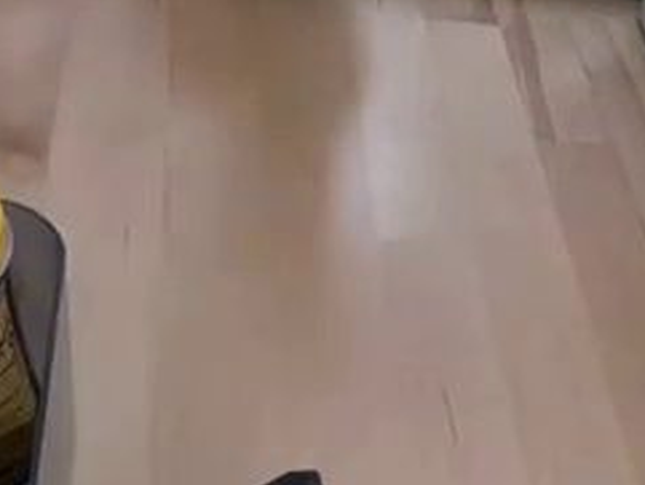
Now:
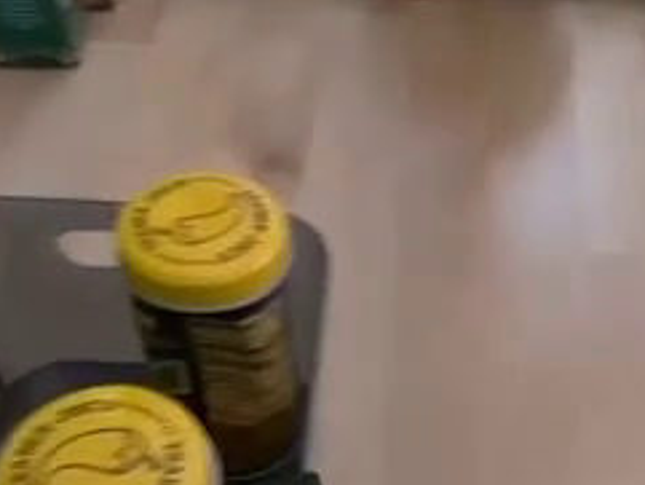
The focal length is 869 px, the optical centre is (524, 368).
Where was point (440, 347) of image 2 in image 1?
[213, 346]
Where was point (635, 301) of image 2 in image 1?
[426, 290]
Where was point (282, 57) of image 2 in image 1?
[19, 24]
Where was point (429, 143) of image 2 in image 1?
[196, 124]
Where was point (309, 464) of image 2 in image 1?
out of view
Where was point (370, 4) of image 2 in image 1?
out of view
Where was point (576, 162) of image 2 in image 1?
[360, 145]
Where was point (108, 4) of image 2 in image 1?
out of view
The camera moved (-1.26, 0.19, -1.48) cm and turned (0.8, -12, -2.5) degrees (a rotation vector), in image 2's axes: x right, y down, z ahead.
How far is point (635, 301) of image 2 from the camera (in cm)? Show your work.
Match in image 1: (426, 290)
Lens distortion: small
With the camera's turn undone = (426, 290) rotated by (-0.8, 12, 2.5) degrees = (612, 302)
Shift in x = 612 - 635 = -23 px
Pixels from centre = 612 - 524 = 88 px
Depth = (focal length × move right - pixels from centre × move ahead) / shift = (869 × (-1.26) - 88 × (-1.48)) / (-23) = (-1094.94 - (-130.24)) / (-23) = -964.7 / (-23) = 41.9 cm
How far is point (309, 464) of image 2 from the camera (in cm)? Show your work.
Match in image 1: out of view, so can't triangulate
Depth ≈ 33.6 cm
